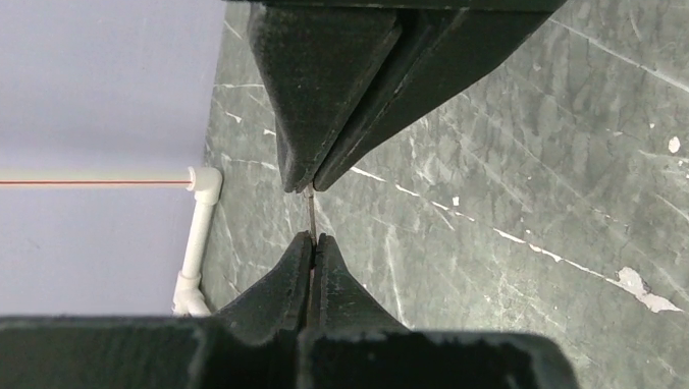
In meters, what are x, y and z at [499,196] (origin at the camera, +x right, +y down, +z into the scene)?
(0.111, 0.001, 0.317)

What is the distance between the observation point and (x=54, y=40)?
51.5cm

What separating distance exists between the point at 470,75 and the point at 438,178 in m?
0.271

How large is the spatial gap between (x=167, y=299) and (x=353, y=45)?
75.0cm

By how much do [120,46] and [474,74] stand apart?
59.5 centimetres

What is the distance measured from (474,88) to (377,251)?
0.541 feet

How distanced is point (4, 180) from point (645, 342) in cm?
56.8

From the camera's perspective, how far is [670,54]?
0.242 m

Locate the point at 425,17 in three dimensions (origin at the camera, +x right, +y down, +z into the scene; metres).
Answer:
(0.014, -0.030, 0.074)

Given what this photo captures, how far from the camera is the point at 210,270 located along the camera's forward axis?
2.153 feet

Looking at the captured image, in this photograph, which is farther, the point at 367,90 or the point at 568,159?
the point at 568,159

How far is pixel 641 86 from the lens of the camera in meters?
0.252

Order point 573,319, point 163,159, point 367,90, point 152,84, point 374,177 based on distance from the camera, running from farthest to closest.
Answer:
point 163,159
point 152,84
point 374,177
point 573,319
point 367,90

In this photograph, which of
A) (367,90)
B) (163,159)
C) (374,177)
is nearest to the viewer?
(367,90)

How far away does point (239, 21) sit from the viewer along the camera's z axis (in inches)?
23.57

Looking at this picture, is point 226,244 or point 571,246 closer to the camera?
point 571,246

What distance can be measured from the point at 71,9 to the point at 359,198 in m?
0.420

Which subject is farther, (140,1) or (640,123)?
(140,1)

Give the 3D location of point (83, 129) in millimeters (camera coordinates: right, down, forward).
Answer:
(-344, -85, 568)

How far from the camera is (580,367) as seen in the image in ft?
0.908

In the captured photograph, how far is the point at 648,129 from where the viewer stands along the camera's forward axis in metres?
0.250

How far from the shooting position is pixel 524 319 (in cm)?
30.4

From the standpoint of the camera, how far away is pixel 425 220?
36.4 cm
